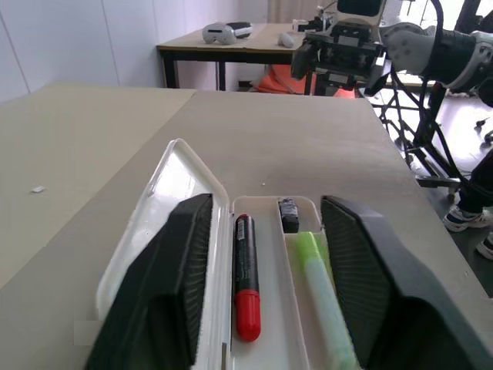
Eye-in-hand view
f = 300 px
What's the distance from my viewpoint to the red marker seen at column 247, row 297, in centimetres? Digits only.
22

